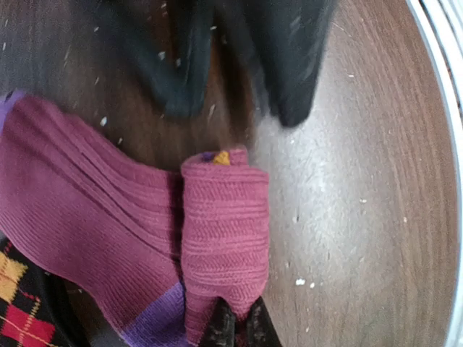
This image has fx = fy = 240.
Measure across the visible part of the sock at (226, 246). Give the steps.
Real span: about 3.0 cm
Edges: (181, 246), (268, 246)
Span in pixels = 268 - 181 = 87 px
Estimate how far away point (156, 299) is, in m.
0.088
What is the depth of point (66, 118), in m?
0.091
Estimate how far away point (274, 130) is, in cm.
10.8
